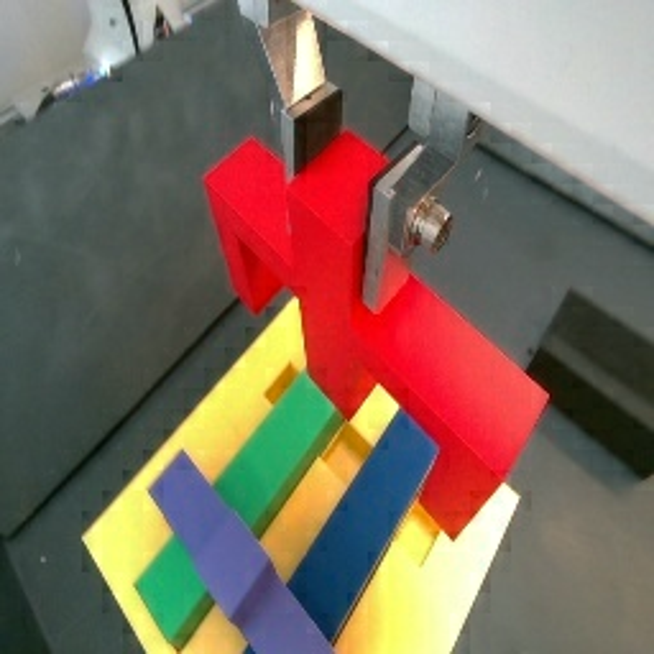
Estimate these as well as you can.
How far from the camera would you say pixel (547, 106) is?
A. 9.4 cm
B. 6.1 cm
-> B
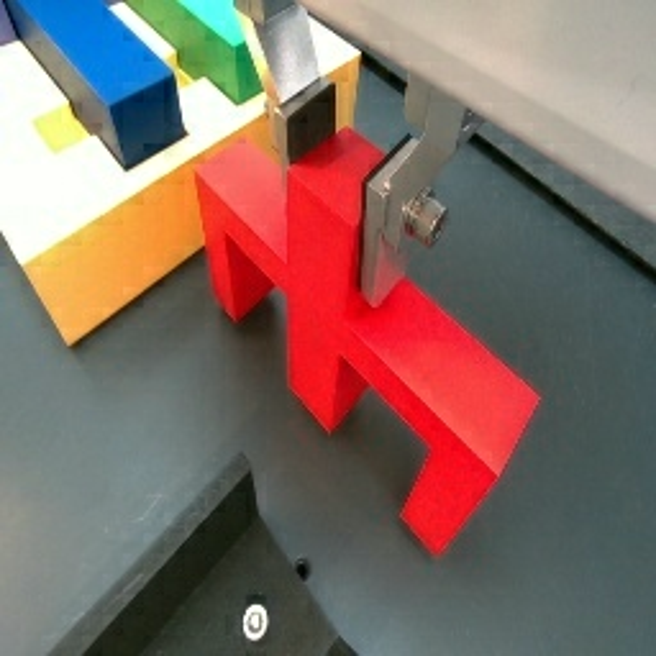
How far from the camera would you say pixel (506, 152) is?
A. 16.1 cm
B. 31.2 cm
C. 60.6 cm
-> B
